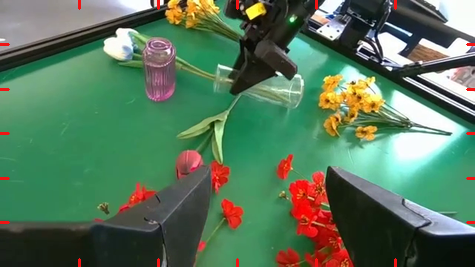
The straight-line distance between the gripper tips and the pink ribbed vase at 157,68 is 288 mm.
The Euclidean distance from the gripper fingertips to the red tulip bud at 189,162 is 200 mm.
